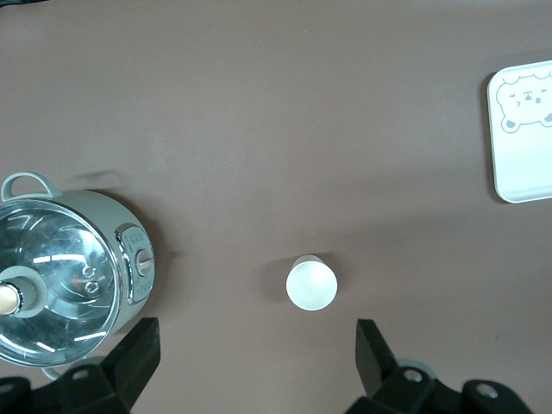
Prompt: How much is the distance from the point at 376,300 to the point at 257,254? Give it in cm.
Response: 22.6cm

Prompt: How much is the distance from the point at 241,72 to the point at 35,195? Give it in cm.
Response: 35.9cm

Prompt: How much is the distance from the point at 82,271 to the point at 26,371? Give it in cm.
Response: 28.2cm

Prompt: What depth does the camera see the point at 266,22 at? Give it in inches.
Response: 21.4in

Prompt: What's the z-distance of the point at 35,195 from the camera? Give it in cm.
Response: 46.3cm

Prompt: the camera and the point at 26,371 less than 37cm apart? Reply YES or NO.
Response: NO

